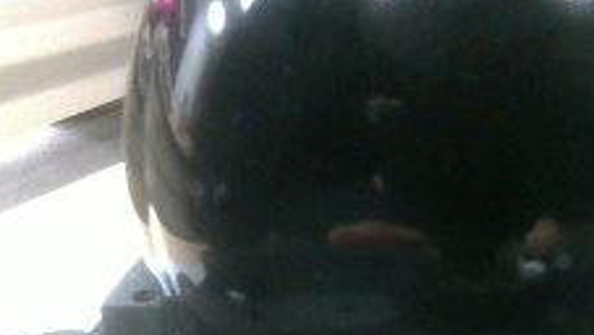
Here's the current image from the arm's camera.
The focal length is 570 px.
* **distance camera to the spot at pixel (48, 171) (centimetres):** 171.6
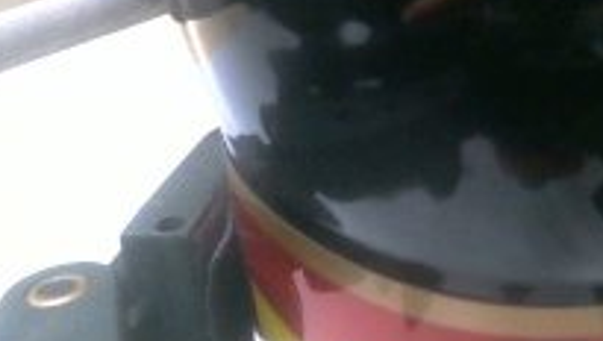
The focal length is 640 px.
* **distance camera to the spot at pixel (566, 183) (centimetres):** 4.4
